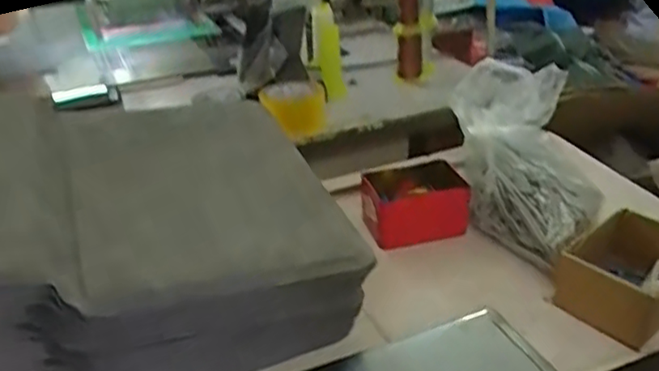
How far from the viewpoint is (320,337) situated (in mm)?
558

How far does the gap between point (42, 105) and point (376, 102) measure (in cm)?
61.2

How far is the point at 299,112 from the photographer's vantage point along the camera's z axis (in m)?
1.12

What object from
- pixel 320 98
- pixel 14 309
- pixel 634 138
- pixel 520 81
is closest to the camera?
pixel 14 309

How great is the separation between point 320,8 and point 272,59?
0.21 metres

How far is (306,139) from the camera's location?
3.407 ft

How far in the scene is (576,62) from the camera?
202.6 cm

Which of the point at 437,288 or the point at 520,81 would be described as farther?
the point at 520,81

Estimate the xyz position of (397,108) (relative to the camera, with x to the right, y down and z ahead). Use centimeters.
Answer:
(13.7, -15.5, 126.7)

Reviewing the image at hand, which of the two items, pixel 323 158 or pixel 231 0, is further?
pixel 231 0

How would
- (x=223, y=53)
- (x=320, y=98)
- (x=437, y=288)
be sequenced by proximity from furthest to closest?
(x=223, y=53) → (x=320, y=98) → (x=437, y=288)

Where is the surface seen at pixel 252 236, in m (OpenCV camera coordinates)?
(-0.065, 0.043, 0.529)

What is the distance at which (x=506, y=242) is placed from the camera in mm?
678

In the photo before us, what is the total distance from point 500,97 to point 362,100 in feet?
1.64

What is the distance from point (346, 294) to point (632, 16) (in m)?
2.53

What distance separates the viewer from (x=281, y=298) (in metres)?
0.50

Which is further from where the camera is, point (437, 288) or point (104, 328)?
point (437, 288)

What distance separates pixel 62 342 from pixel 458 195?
0.44 metres

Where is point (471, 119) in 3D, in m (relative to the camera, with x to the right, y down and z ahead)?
(0.174, -0.081, 0.765)

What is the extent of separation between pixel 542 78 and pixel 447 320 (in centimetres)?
32.5

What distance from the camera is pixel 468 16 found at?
195.4 cm

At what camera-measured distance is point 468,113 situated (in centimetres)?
76.8

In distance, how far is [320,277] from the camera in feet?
1.67
